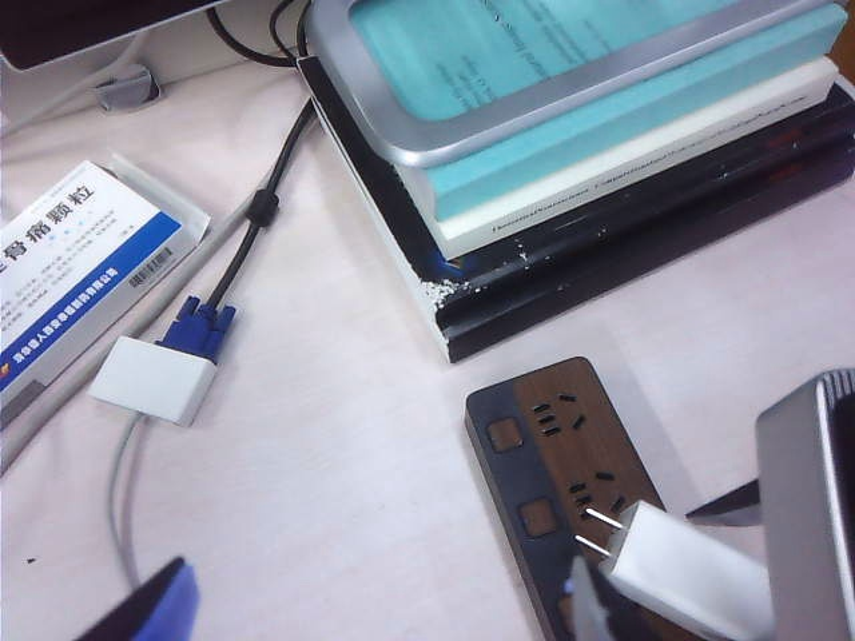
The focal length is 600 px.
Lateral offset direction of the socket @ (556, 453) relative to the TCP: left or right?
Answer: Right.
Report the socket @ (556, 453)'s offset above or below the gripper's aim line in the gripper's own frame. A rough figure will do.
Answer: Down by 12 cm.
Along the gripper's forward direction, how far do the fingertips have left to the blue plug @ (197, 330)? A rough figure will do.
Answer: 25 cm.
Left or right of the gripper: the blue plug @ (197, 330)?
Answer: Left.
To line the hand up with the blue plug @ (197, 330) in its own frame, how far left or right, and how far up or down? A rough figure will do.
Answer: Left by 14 cm, down by 10 cm.
